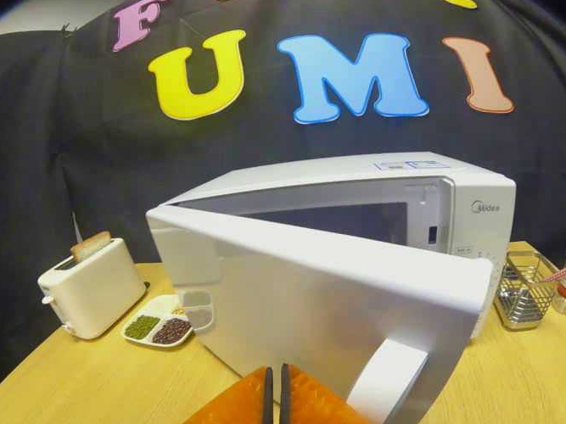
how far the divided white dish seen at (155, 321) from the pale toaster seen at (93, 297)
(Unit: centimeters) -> 13.5 centimetres
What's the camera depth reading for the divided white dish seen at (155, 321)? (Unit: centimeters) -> 43.2 centimetres
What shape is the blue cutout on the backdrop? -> It is shaped like a capital letter M.
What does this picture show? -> A white microwave with its door partly open stands on a wooden table, with a toaster, a divided dish of beans and a wire basket around it, and orange gripper fingers at the bottom.
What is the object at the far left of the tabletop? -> A white toaster with bread
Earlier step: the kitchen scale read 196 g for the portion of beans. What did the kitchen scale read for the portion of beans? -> 196 g
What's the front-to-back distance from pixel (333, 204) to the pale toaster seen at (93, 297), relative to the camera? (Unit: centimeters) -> 14.8 centimetres
